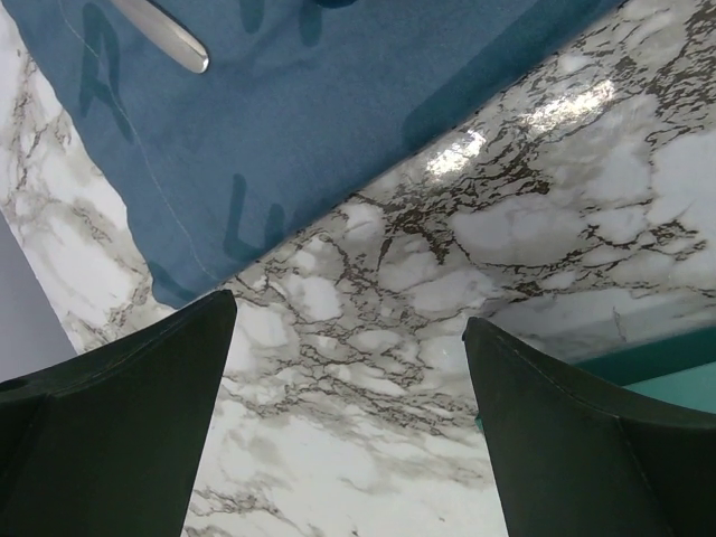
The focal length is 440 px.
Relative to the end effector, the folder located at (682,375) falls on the right.
